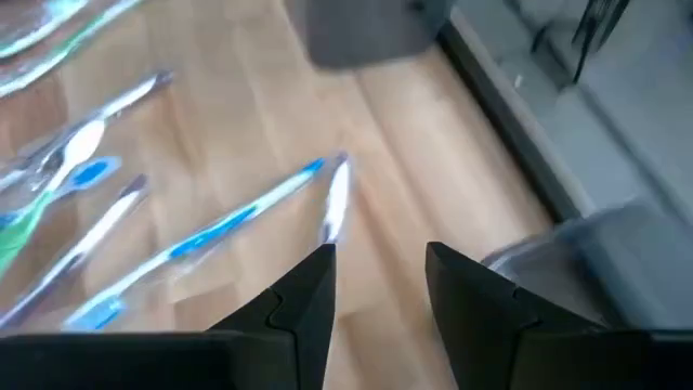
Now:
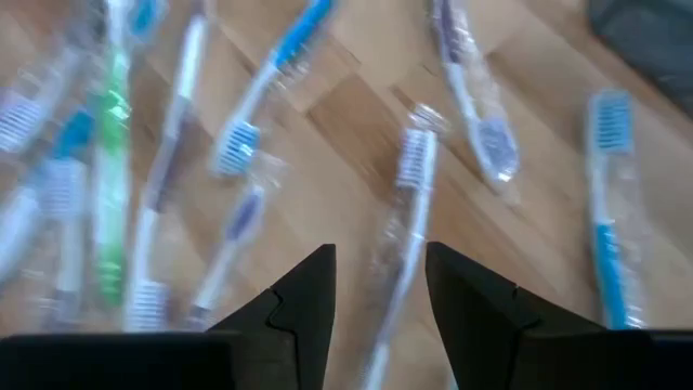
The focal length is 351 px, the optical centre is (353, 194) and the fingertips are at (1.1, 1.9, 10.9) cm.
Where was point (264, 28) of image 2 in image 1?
[191, 217]
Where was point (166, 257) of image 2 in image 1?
out of view
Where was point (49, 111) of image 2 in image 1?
out of view
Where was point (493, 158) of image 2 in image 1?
out of view
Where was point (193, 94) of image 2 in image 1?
[93, 251]
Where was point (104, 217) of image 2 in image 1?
out of view
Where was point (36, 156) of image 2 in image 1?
out of view
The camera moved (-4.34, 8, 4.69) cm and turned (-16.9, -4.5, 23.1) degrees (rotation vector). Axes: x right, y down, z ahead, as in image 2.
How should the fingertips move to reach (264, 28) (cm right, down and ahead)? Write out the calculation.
Same point in image 1: (191, 217)
Lens distortion: small
Corrected for the turn = (191, 217) rotated by (16.9, 4.5, -23.1) degrees = (224, 171)
Shift in y = 171 - 28 = 143 px
Pixels from centre = 171 - 194 = -23 px
Depth = (focal length * move down - pixels from centre * move ahead) / shift = (351 * 8 - (-23) * 4.69) / 143 = (2808 - (-107.87)) / 143 = 2915.87 / 143 = 20.4 cm
Right of the camera = (x - centre x) * depth / focal length = (264 - 353) * 20.4 / 351 = -5.2 cm
Down from the camera = (y - centre y) * depth / focal length = (28 - 194) * 20.4 / 351 = -9.6 cm
From the fingertips = (right, down, depth) - fingertips = (-5.2, -9.6, 20.4) - (1.1, 1.9, 10.9) = (-6.3, -11.5, 9.5) cm
Is that point where the fingertips would close? no
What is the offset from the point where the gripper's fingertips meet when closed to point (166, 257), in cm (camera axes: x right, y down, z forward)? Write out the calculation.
Same point in image 1: out of view, so can't triangulate
Depth ~ 17.3 cm
Right of the camera = (x - centre x) * depth / focal length = (166 - 353) * 17.3 / 351 = -9.2 cm
Down from the camera = (y - centre y) * depth / focal length = (257 - 194) * 17.3 / 351 = 3.1 cm
From the fingertips = (right, down, depth) - fingertips = (-9.2, 3.1, 17.3) - (1.1, 1.9, 10.9) = (-10.3, 1.2, 6.4) cm
Is that point where the fingertips would close? no
